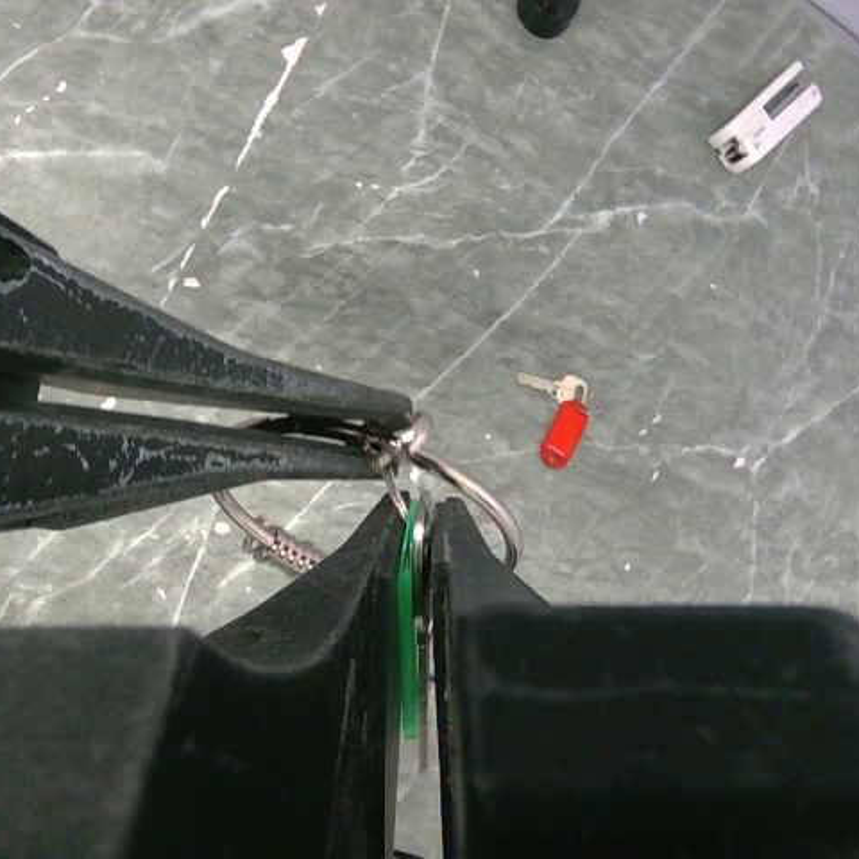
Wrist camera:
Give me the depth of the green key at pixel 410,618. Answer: 11.6 centimetres, roughly.
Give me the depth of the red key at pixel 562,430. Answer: 46.9 centimetres, roughly.
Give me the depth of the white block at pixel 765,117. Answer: 52.4 centimetres, roughly.
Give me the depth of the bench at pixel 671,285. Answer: 51.5 centimetres, roughly.
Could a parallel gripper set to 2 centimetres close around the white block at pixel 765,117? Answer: No
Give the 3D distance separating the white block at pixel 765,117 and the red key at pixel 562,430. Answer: Around 29.0 centimetres, point to point.
